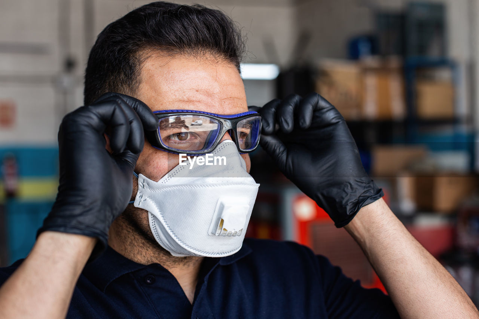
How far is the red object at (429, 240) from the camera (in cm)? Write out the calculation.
Edges: (408, 230), (453, 230)
Real size: about 34.5 cm
Apparent size = 453 - 408 = 45 px
Focal length: about 430 px
Depth = focal length * real size / apparent size = 430 * 34.5 / 45 = 329.7 cm
